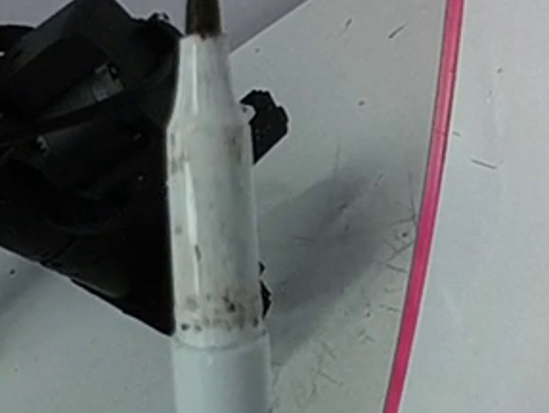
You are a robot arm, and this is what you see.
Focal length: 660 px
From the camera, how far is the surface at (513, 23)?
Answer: Approximately 18.5 centimeters
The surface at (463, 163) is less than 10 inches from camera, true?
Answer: Yes
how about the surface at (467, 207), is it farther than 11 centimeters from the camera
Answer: Yes
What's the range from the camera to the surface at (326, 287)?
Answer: Approximately 41.8 centimeters
